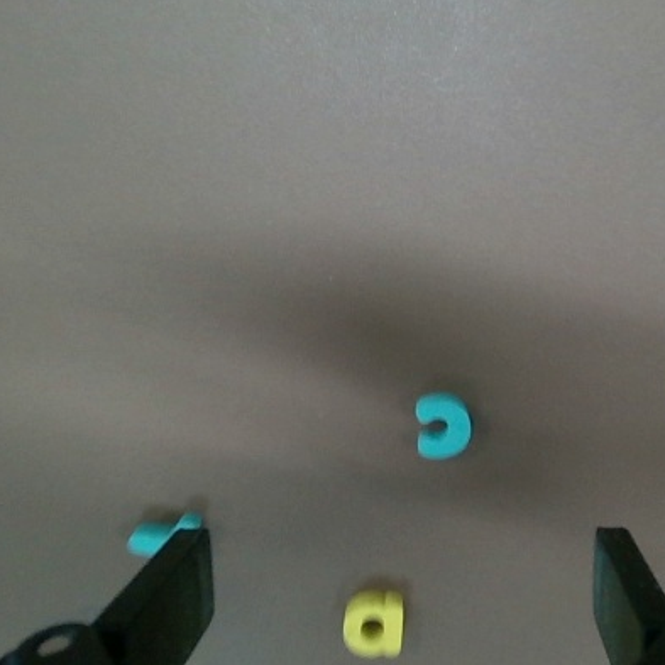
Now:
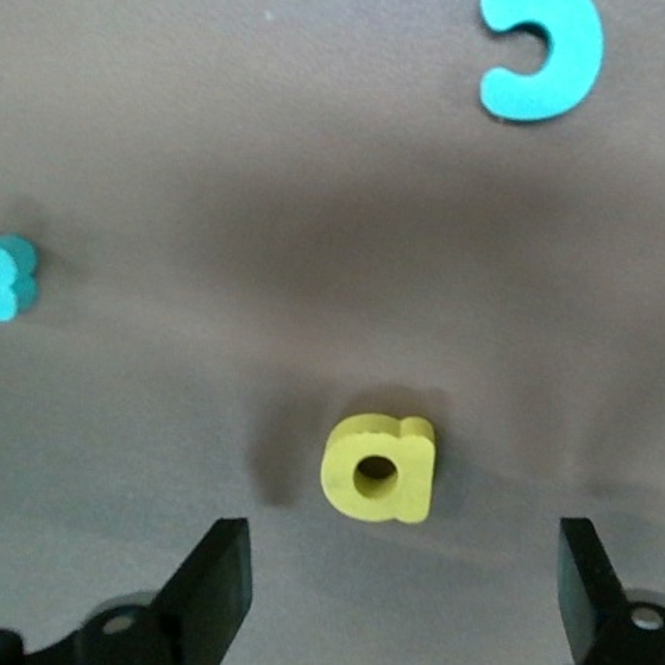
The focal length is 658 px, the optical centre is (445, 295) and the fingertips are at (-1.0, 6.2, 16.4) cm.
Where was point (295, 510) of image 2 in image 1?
[327, 652]
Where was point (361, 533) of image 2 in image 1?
out of view
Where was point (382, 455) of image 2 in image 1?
[375, 617]
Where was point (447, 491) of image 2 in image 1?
[411, 635]
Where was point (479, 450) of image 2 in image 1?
[430, 609]
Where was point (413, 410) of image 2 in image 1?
[391, 586]
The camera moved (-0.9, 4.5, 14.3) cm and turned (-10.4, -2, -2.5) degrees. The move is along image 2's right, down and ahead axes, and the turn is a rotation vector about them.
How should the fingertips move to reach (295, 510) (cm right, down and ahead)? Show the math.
Match in image 1: (327, 652)
Lens distortion: small
Corrected for the turn = (327, 652) rotated by (10.4, 2, 2.5) degrees = (347, 504)
Parallax in x = 347 - 295 = 52 px
Pixels from centre = 347 - 445 = -98 px
Depth = (focal length * move right - pixels from centre * move ahead) / parallax = (658 * (-0.9) - (-98) * 14.3) / 52 = (-592.2 - (-1401.4)) / 52 = 809.2 / 52 = 15.6 cm
Right of the camera = (x - centre x) * depth / focal length = (295 - 445) * 15.6 / 658 = -3.6 cm
Down from the camera = (y - centre y) * depth / focal length = (510 - 295) * 15.6 / 658 = 5.1 cm
Offset = (right, down, depth) - fingertips = (-3.6, 5.1, 15.6) - (-1.0, 6.2, 16.4) = (-2.6, -1.1, -0.8) cm
Between the fingers? maybe
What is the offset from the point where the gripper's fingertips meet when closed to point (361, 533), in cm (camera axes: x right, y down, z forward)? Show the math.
Match in image 1: out of view, so can't triangulate
Estimated depth ~ 16.1 cm
Right of the camera = (x - centre x) * depth / focal length = (361 - 445) * 16.1 / 658 = -2.1 cm
Down from the camera = (y - centre y) * depth / focal length = (533 - 295) * 16.1 / 658 = 5.8 cm
Offset = (right, down, depth) - fingertips = (-2.1, 5.8, 16.1) - (-1.0, 6.2, 16.4) = (-1.1, -0.4, -0.3) cm
Between the fingers? yes
